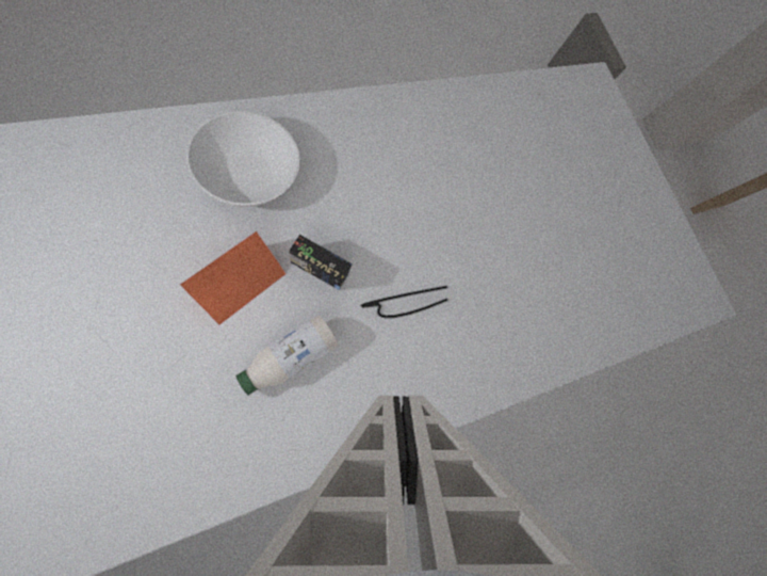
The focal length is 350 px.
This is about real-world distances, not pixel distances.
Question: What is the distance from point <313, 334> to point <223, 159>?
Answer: 30.4 cm

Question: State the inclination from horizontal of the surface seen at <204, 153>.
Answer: 55 deg

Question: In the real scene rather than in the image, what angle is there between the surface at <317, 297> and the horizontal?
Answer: 0 deg

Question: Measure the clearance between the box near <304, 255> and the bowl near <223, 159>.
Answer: 6.5 cm

